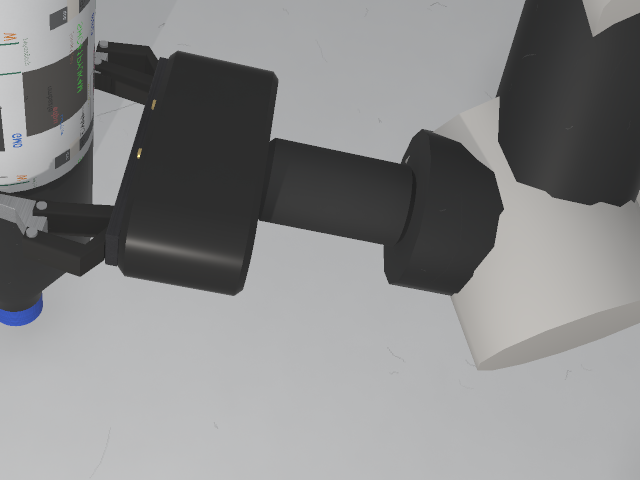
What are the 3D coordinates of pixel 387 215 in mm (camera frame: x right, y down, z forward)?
(33, -12, 393)

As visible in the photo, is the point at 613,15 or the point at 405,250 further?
the point at 405,250

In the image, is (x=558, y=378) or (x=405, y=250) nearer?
(x=405, y=250)

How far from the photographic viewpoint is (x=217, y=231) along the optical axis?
0.350m

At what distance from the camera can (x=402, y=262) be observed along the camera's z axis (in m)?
0.397

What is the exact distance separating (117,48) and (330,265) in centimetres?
20.5

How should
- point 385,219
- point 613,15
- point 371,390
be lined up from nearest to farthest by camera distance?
point 613,15, point 385,219, point 371,390

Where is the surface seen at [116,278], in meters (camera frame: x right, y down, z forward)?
(-0.134, 0.025, 0.536)

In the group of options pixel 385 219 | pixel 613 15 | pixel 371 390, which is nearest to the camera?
pixel 613 15

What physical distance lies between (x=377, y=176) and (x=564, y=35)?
0.106m

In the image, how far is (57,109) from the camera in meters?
0.343

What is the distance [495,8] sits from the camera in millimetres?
639

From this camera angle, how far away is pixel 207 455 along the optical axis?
0.500 m

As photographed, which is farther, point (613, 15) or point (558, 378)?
point (558, 378)

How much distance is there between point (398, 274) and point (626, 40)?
0.485ft

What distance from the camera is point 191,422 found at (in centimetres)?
50.6

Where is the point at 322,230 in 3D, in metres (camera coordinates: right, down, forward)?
(0.001, -0.005, 0.402)

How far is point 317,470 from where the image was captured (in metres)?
0.502

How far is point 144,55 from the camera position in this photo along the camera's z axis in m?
0.432

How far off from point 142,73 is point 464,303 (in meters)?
0.202

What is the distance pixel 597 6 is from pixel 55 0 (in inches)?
8.42

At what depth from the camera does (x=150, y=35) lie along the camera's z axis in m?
0.606

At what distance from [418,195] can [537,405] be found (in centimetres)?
21.0
